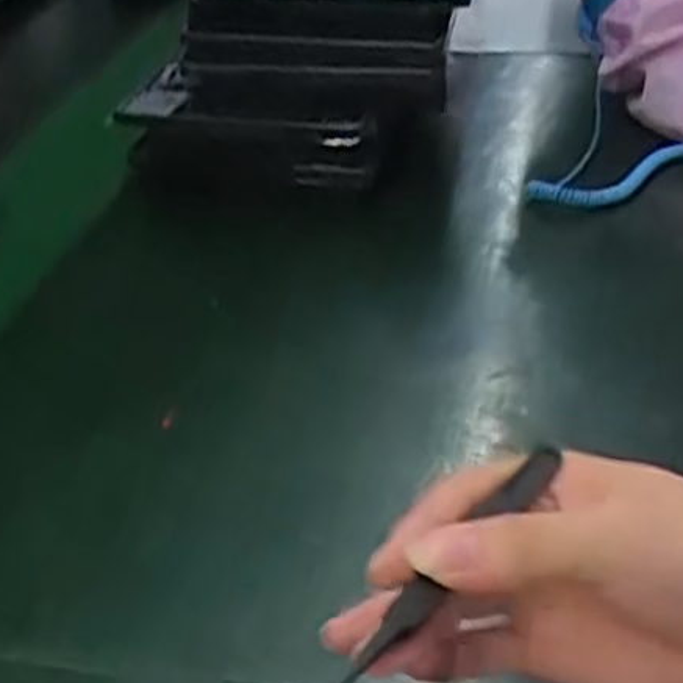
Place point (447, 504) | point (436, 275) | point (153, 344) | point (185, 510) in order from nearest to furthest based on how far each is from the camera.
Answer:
point (447, 504) → point (185, 510) → point (153, 344) → point (436, 275)

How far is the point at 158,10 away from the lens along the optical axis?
116.3 cm

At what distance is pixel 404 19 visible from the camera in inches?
23.25

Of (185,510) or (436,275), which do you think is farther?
(436,275)

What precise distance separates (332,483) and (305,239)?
7.64 inches

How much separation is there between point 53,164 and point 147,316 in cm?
17.1

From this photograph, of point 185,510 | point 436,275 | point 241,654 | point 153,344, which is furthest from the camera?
point 436,275

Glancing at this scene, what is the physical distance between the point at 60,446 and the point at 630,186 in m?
0.40

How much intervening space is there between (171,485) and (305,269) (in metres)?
0.20

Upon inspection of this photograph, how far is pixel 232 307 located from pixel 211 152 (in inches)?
4.39

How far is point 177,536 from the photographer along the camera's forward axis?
0.45 m

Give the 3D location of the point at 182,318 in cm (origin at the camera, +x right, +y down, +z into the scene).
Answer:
(-8.8, -1.3, 57.4)

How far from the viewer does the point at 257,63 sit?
2.062ft

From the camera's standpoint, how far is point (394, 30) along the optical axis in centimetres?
59.3

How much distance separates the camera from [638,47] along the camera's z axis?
0.72 metres

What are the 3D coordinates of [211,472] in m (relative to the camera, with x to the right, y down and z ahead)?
(-0.060, 0.061, 0.483)

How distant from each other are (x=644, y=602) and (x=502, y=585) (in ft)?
0.13

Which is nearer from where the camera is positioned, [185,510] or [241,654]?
[241,654]

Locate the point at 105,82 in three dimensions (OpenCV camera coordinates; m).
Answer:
(-0.281, -0.309, 1.248)

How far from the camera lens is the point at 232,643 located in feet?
1.30

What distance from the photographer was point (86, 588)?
1.379ft

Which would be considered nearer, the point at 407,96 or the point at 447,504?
the point at 447,504

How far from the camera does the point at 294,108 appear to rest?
0.64 metres
